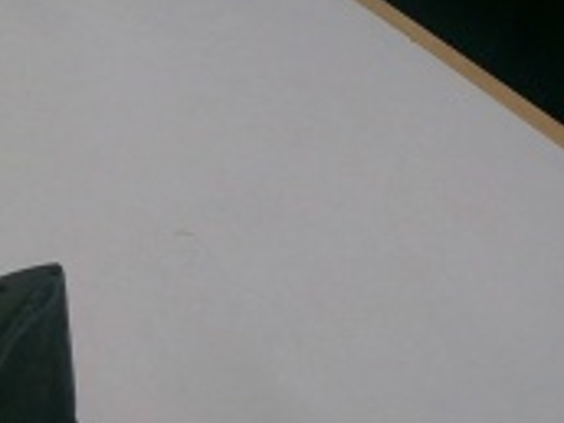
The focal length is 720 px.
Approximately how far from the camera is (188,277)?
0.210m

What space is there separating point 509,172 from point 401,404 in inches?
7.40

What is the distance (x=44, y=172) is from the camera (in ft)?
0.726

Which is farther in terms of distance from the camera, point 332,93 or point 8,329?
point 332,93

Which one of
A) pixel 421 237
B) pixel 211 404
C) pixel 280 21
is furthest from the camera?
pixel 280 21

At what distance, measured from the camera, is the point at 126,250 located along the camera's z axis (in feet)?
0.682

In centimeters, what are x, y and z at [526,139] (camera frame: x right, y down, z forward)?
(13.5, -4.0, 39.9)

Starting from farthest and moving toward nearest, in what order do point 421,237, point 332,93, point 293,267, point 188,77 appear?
1. point 332,93
2. point 188,77
3. point 421,237
4. point 293,267

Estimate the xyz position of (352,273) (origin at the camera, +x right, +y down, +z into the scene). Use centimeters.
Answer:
(2.4, 2.1, 24.2)

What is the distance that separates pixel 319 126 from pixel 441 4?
1.735m

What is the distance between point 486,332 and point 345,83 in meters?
0.160

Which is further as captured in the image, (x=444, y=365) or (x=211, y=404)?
(x=444, y=365)

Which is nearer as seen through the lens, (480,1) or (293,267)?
(293,267)

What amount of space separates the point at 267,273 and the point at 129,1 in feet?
0.581

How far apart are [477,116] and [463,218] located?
0.365ft

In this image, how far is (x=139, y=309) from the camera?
0.193 meters

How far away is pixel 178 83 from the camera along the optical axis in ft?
0.968

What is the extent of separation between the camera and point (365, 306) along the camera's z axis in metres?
0.231

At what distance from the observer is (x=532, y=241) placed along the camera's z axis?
309 millimetres

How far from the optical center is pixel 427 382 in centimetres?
21.4

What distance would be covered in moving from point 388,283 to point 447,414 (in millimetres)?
53

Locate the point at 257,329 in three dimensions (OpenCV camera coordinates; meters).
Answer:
(-0.007, 0.034, 0.204)

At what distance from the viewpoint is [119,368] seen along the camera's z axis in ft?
0.574
